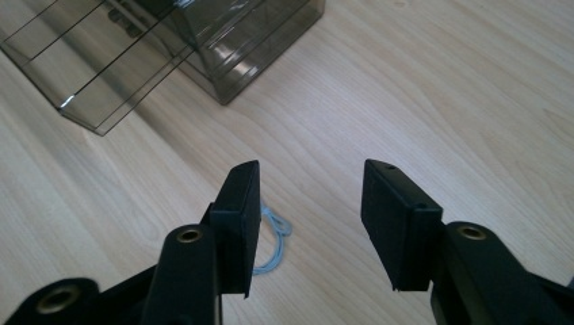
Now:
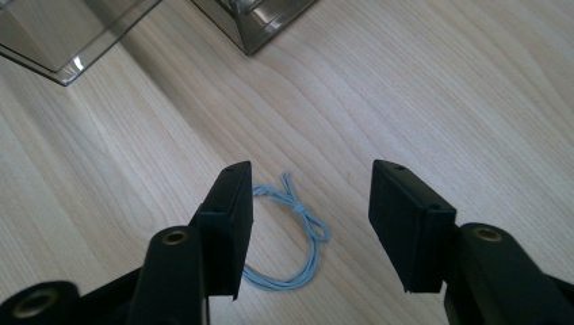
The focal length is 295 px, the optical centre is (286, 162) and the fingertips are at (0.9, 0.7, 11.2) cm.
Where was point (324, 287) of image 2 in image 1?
[289, 270]
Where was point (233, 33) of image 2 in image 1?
[212, 91]
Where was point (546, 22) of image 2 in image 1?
[429, 69]
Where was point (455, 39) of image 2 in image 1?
[370, 84]
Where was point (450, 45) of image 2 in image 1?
[367, 88]
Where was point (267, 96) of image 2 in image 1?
[238, 134]
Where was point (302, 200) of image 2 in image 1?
[268, 206]
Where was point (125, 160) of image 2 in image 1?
[133, 188]
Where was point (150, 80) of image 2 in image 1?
[151, 128]
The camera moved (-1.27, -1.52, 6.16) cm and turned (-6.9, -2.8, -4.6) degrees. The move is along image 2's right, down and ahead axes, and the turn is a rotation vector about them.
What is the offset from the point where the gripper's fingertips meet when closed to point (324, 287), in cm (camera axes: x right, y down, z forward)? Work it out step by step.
In image 1: (289, 270)
Lens distortion: small
With the camera's turn undone = (289, 270) rotated by (6.9, 2.8, 4.6) degrees = (296, 232)
Parallax in y = 232 - 287 = -55 px
Pixels from centre = 232 - 162 = 70 px
Depth = (focal length × move down - pixels from centre × move ahead) / parallax = (295 × (-1.52) - 70 × 6.16) / (-55) = (-448.4 - 431.2) / (-55) = -879.6 / (-55) = 16.0 cm
Right of the camera = (x - centre x) × depth / focal length = (324 - 286) × 16.0 / 295 = 2.1 cm
Down from the camera = (y - centre y) × depth / focal length = (287 - 162) × 16.0 / 295 = 6.8 cm
From the fingertips = (right, down, depth) - fingertips = (2.1, 6.8, 16.0) - (0.9, 0.7, 11.2) = (1.2, 6.1, 4.8) cm
Would the fingertips close on that exact spot? no
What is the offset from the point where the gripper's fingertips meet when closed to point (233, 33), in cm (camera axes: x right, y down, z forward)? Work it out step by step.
In image 1: (212, 91)
Lens distortion: small
With the camera's turn undone = (212, 91) rotated by (6.9, 2.8, 4.6) degrees = (232, 48)
Parallax in y = 48 - 33 = 15 px
Pixels from centre = 48 - 162 = -114 px
Depth = (focal length × move down - pixels from centre × move ahead) / parallax = (295 × (-1.52) - (-114) × 6.16) / 15 = (-448.4 - (-702.24)) / 15 = 253.84 / 15 = 16.9 cm
Right of the camera = (x - centre x) × depth / focal length = (233 - 286) × 16.9 / 295 = -3.0 cm
Down from the camera = (y - centre y) × depth / focal length = (33 - 162) × 16.9 / 295 = -7.4 cm
From the fingertips = (right, down, depth) - fingertips = (-3.0, -7.4, 16.9) - (0.9, 0.7, 11.2) = (-3.9, -8.1, 5.7) cm
Would the fingertips close on that exact spot? no
